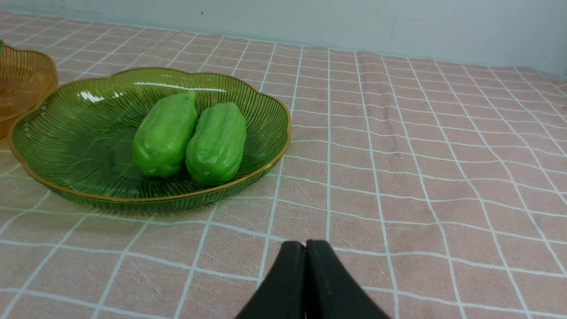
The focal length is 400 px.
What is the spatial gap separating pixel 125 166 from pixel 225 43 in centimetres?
39.7

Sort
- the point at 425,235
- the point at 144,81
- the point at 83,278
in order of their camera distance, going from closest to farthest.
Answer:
the point at 83,278 < the point at 425,235 < the point at 144,81

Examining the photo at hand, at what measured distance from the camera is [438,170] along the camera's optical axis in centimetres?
43.9

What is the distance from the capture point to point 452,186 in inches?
16.40

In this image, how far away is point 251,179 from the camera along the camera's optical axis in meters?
0.34

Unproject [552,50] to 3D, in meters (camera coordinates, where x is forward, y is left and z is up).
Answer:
(0.727, -0.470, 0.211)

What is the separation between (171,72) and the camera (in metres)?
0.49

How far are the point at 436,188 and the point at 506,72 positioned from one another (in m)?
0.43

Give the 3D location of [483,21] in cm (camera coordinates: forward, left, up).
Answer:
(70.6, -33.5, 25.5)

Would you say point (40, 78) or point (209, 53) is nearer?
point (40, 78)

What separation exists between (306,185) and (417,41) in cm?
47.8

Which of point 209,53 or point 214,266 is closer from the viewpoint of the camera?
point 214,266

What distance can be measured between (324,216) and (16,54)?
440 mm

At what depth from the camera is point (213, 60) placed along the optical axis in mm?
648

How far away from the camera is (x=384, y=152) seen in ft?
1.51

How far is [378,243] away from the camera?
335 mm

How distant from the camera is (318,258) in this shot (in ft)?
0.34

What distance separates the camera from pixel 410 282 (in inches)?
11.96

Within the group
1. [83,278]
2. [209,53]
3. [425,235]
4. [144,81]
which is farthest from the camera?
[209,53]

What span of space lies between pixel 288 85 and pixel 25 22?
0.51 m

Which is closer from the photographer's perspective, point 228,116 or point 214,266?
point 214,266

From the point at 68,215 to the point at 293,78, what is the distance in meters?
0.38

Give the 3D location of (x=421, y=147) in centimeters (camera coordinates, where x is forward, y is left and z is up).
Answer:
(47.7, -15.3, 2.3)
